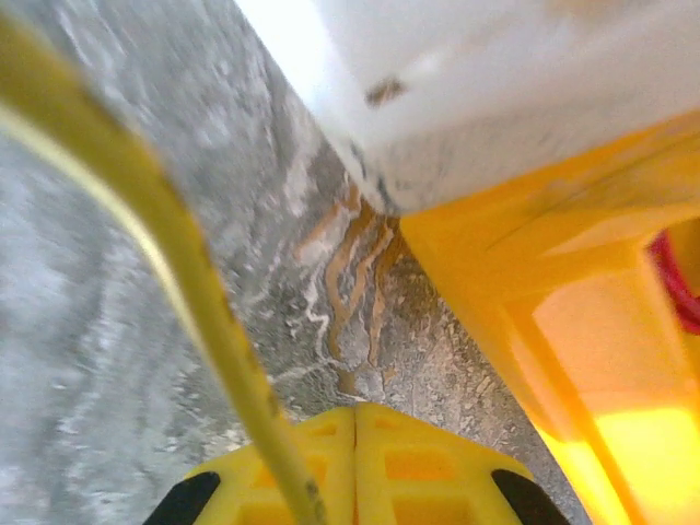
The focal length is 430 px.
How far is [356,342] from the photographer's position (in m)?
0.095

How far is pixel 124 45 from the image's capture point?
69mm

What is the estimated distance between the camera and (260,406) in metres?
0.090

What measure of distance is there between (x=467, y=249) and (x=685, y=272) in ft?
0.348

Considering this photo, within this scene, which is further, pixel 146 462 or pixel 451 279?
pixel 146 462

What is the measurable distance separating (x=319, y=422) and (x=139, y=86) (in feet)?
0.221

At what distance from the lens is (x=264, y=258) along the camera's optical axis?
0.084 metres

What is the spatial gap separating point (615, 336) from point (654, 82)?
0.036 meters

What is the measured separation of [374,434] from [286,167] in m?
0.052

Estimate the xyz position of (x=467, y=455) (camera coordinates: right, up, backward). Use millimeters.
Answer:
(18, -31, -68)

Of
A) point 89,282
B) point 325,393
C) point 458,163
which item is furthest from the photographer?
point 325,393

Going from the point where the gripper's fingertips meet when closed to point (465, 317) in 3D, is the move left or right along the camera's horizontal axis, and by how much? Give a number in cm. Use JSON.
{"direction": "right", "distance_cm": 1.7}

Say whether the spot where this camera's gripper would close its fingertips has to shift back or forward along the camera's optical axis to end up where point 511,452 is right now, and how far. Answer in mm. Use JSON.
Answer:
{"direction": "forward", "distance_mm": 28}

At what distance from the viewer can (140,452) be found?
0.083 metres

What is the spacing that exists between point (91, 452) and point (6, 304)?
0.032 m

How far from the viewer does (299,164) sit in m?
0.083

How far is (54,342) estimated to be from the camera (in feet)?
0.242

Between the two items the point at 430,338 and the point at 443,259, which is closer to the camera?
the point at 443,259

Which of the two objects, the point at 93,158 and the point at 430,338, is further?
the point at 430,338

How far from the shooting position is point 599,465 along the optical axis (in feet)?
0.267

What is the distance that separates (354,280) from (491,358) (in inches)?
1.27

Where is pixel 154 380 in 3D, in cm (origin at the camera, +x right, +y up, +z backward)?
(-3.8, -2.2, -8.1)

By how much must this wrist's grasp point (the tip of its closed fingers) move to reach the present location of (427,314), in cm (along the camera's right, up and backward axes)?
(1.7, 2.3, -0.8)

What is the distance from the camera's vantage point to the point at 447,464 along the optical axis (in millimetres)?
68

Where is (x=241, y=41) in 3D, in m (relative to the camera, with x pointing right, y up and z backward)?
(-0.019, 0.039, -0.075)

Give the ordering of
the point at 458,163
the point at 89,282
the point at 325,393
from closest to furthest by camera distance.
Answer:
the point at 458,163 < the point at 89,282 < the point at 325,393

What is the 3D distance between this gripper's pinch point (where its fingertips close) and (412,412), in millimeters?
19
